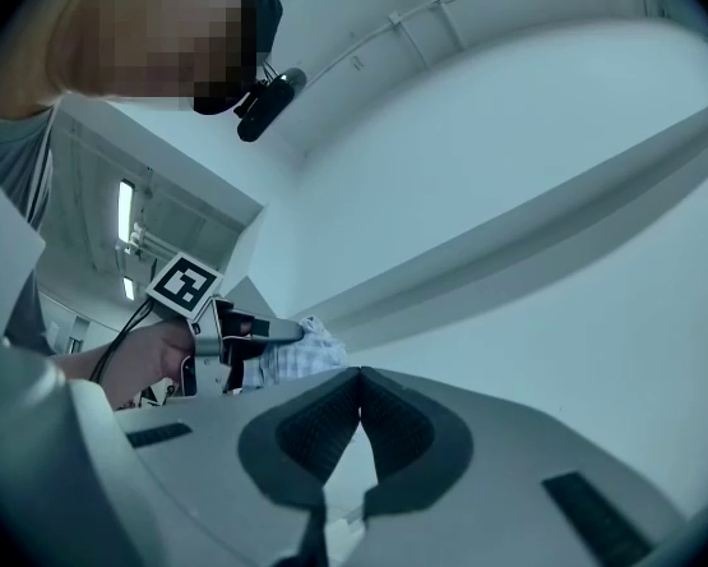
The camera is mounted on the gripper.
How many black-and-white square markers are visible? There is one black-and-white square marker.
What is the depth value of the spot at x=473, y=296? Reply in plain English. The spot at x=473, y=296 is at a depth of 47.8 cm.
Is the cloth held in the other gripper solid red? No, that cloth is pale with a checked pattern.
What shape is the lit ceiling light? It is long and narrow, like a straight tube.
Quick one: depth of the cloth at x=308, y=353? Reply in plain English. The cloth at x=308, y=353 has a depth from the camera of 22.4 cm.
